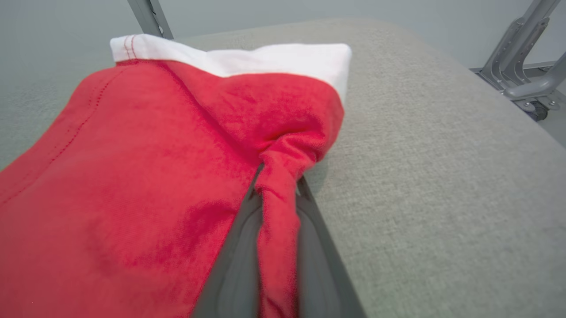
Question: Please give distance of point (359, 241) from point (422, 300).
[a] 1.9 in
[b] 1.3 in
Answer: [b] 1.3 in

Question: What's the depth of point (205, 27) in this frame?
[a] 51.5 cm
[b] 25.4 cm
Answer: [a] 51.5 cm

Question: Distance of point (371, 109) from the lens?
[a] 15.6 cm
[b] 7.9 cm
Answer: [a] 15.6 cm

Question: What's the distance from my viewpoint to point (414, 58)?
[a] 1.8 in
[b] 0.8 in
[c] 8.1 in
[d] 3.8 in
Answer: [c] 8.1 in

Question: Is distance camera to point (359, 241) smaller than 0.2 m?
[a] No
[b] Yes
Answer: [b] Yes

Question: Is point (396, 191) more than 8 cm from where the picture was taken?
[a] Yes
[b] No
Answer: [a] Yes

